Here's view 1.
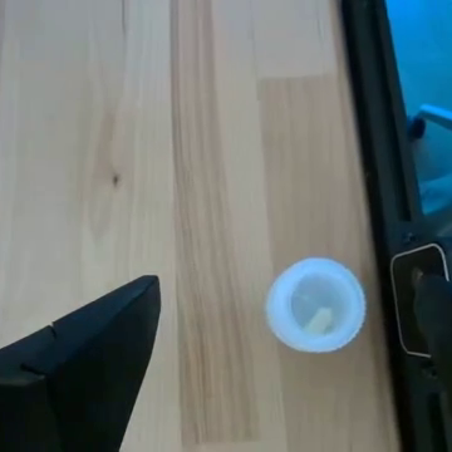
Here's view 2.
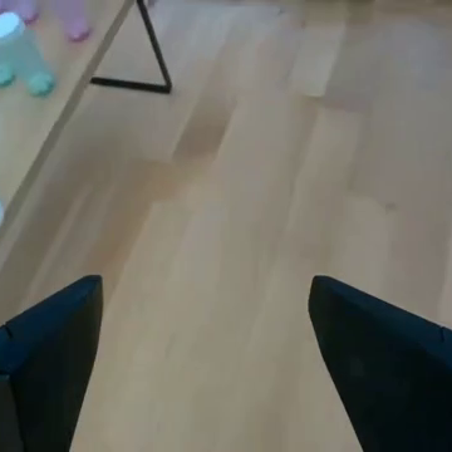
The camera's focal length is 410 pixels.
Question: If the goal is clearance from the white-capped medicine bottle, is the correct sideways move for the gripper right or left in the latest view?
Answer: right

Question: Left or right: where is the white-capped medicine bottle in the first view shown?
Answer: right

